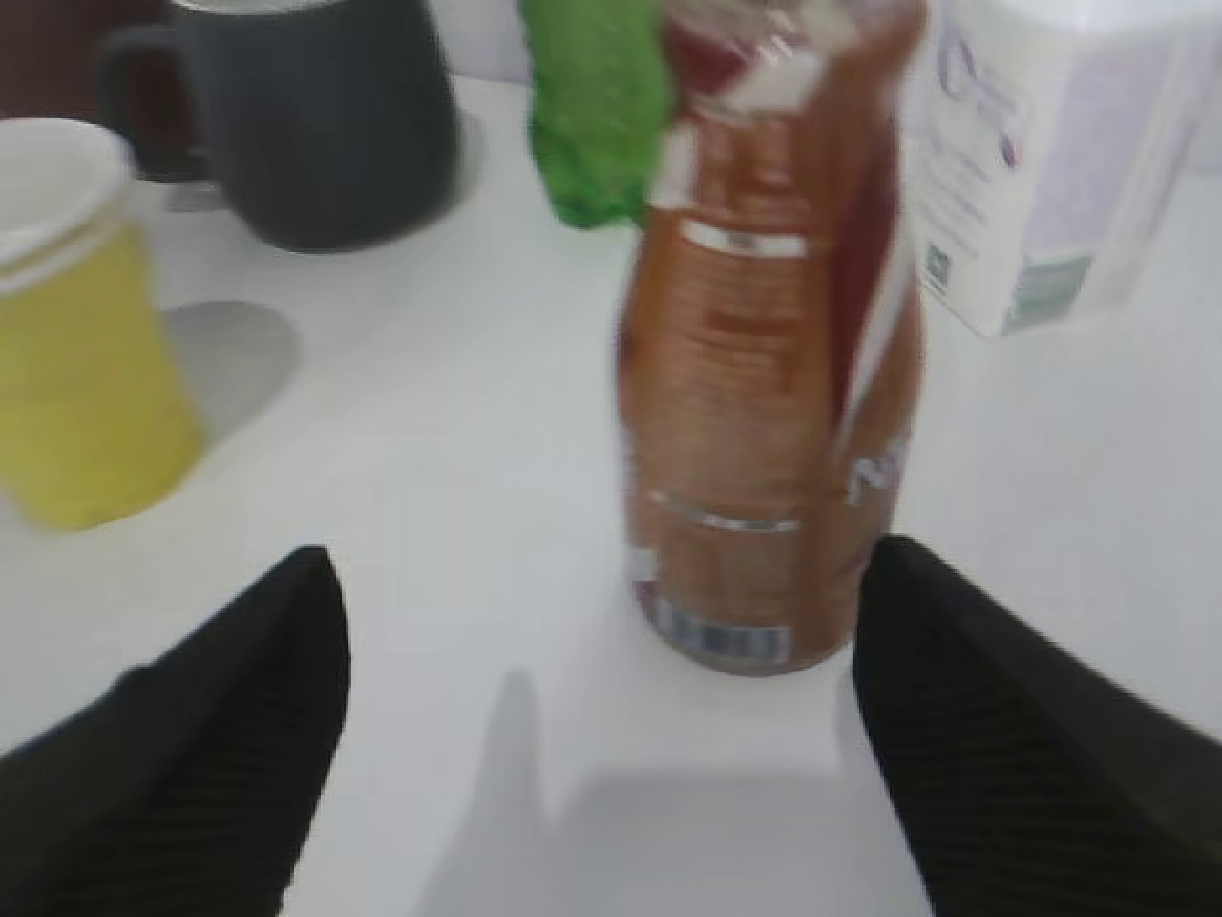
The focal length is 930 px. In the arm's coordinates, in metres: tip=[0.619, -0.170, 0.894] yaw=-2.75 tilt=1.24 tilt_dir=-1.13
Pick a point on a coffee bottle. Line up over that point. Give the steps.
Coffee bottle: pixel (776, 365)
Where the gripper would land: (648, 826)
Gap right in the picture ~ 0.026 m
Gap up in the picture ~ 0.028 m
Picture right, in the arm's axes = (cos(yaw), sin(yaw)) = (cos(-2.75), sin(-2.75)) = (-0.924, -0.382)
Picture up, in the arm's axes = (-sin(yaw), cos(yaw)) = (0.382, -0.924)
Move = gap right * picture right + gap up * picture up = 0.026 * (-0.924, -0.382) + 0.028 * (0.382, -0.924) = (-0.013, -0.036) m
Target = tip + move = (0.619, -0.170) + (-0.013, -0.036) = (0.606, -0.206) m
Length of the move = sqrt((-0.013)**2 + (-0.036)**2) = 0.038 m
Lined up before moving (within 0.02 m)? 0.038 >= 0.02, so no
